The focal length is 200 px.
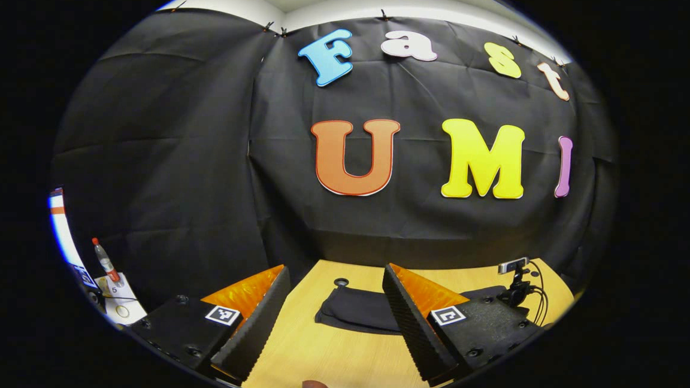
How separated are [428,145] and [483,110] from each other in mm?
292

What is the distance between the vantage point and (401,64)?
1.888ft

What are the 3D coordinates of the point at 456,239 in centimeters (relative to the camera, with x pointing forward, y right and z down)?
(60.5, 41.0, 19.0)

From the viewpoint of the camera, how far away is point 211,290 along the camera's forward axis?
576 mm

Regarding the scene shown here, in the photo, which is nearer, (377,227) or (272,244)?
(377,227)

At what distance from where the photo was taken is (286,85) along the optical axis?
0.70 metres

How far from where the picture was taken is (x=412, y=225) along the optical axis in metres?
0.64

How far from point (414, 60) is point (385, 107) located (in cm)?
29.1

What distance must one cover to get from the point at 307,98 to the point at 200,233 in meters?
0.76

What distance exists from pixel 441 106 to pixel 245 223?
941mm

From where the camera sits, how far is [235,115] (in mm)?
640

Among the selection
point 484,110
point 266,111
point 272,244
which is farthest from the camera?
point 272,244

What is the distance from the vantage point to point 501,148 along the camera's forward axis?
1.640ft

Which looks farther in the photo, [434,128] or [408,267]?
[408,267]

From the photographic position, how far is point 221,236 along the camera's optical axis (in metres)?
0.64

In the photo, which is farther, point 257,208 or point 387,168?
point 257,208

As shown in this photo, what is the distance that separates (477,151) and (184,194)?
1.03 m

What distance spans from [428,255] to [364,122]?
2.038 ft

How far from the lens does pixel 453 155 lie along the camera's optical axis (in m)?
0.57

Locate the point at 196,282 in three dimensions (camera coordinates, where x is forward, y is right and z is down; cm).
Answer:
(52.4, -59.9, 41.2)

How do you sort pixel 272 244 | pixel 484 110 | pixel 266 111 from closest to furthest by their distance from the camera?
1. pixel 484 110
2. pixel 266 111
3. pixel 272 244

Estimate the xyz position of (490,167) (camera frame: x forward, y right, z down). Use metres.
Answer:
(0.526, 0.513, -0.104)

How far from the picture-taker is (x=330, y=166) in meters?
0.70
